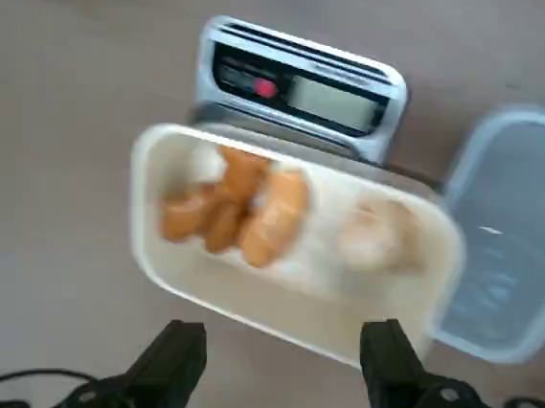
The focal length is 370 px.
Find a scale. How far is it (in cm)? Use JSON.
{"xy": [311, 94], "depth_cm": 25.7}
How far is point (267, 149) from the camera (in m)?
0.202
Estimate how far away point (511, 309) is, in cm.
28.4
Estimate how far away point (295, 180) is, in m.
0.248
